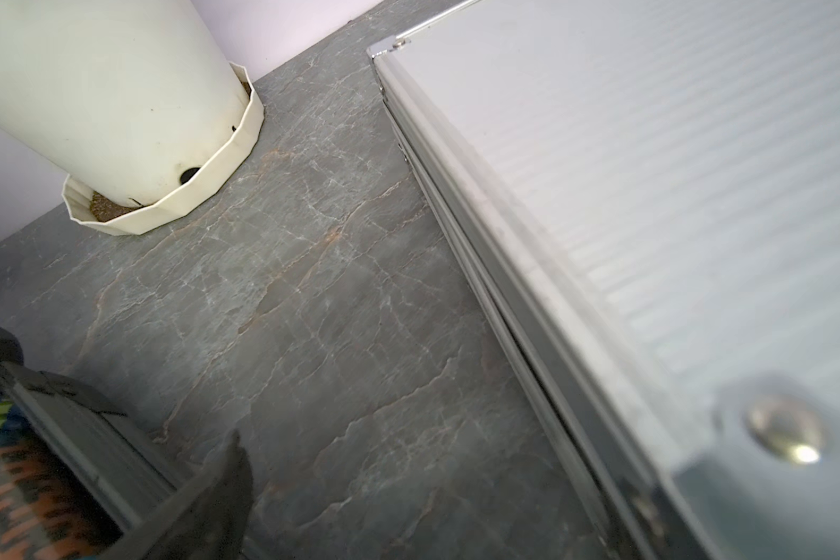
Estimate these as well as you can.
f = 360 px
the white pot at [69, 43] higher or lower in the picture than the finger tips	higher
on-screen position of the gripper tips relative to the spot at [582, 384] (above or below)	below
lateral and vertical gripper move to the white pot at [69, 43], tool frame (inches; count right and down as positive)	(-6.9, -4.0)
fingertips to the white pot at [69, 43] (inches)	9.9
